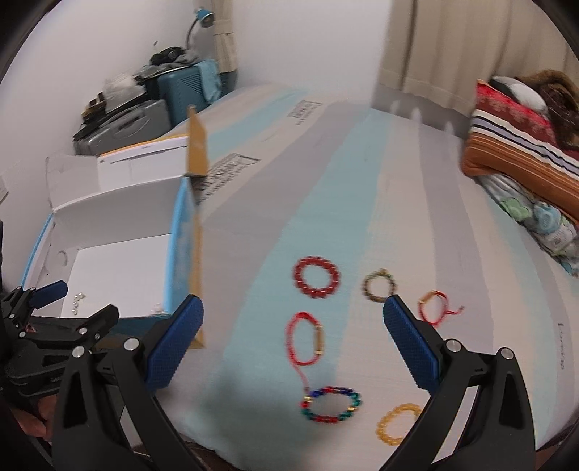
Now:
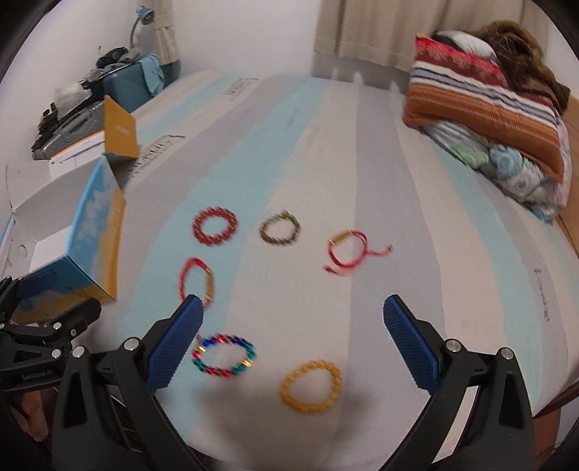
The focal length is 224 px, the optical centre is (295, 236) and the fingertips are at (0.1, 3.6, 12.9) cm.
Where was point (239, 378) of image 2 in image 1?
[344, 422]
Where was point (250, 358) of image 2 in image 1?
[355, 405]
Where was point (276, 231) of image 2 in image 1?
[377, 289]
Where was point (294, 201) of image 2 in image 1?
[386, 257]
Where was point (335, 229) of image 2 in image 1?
[422, 289]
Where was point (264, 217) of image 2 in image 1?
[365, 274]
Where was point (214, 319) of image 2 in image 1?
[323, 372]
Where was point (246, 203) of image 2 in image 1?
[344, 255]
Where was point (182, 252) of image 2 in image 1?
[286, 303]
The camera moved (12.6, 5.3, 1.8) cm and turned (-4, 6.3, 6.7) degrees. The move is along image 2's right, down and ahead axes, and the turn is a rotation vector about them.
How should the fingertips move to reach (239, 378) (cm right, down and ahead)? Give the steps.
In image 1: (344, 422)
Lens distortion: too large to triangulate
Depth ≈ 20.5 cm
Right of the camera ≈ -6.3 cm
Down from the camera ≈ 15.6 cm
Offset = (right, down, depth) - fingertips = (-6.3, 15.6, 20.5) - (0.1, 3.6, 12.9) = (-6.4, 12.0, 7.6) cm
Between the fingers? no
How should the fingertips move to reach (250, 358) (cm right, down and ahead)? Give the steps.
In image 1: (355, 405)
Lens distortion: too large to triangulate
Depth ≈ 21.9 cm
Right of the camera ≈ -5.1 cm
Down from the camera ≈ 13.6 cm
Offset = (right, down, depth) - fingertips = (-5.1, 13.6, 21.9) - (0.1, 3.6, 12.9) = (-5.2, 10.0, 9.0) cm
Between the fingers? no
